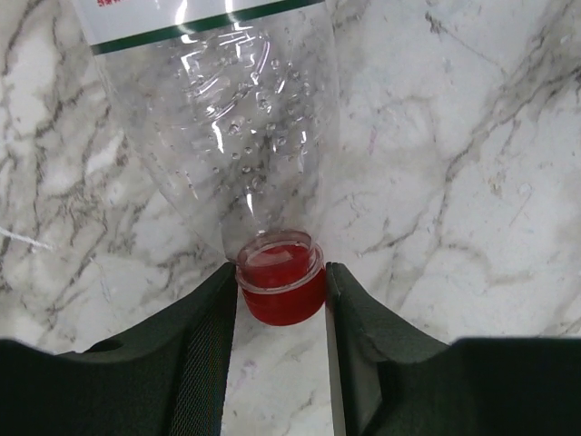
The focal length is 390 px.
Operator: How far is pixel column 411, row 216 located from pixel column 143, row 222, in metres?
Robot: 0.112 metres
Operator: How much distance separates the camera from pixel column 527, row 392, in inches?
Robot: 1.2 inches
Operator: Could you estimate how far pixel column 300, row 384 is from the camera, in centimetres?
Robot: 18.6 centimetres
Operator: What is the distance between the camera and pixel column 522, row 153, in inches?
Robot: 6.7 inches
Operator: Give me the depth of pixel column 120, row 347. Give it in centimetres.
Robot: 7.2 centimetres
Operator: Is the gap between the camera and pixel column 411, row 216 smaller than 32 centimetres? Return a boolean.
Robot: true
